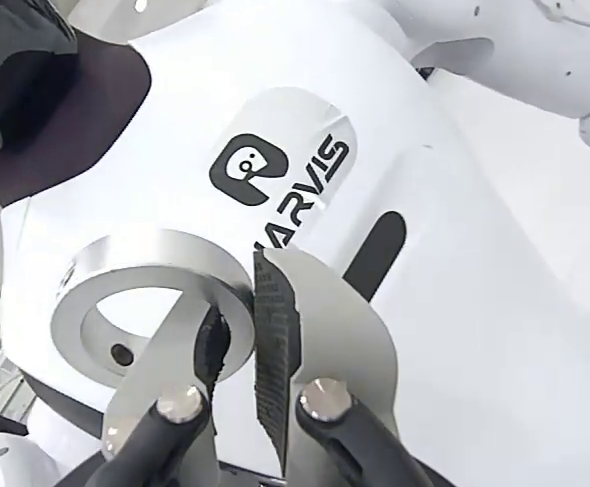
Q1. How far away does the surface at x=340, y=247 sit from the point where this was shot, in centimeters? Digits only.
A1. 22.4

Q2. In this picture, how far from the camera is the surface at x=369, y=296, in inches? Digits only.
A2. 9.6

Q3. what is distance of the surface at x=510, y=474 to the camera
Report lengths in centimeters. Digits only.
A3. 28.9

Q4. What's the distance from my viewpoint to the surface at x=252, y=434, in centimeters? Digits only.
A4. 23.8

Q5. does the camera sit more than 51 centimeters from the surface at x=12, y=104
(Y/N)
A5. N

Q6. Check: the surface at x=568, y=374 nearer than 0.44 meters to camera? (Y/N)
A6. Y

